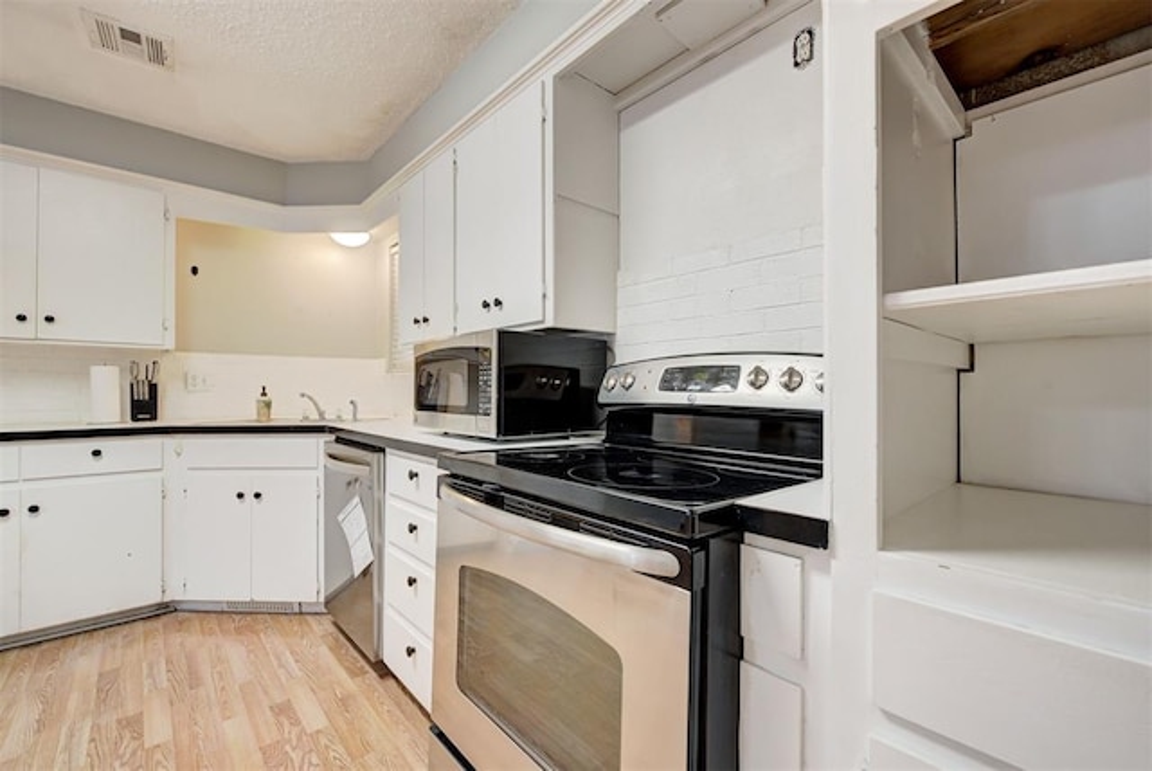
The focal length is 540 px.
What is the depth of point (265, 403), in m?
2.988
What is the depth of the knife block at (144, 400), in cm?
282.0
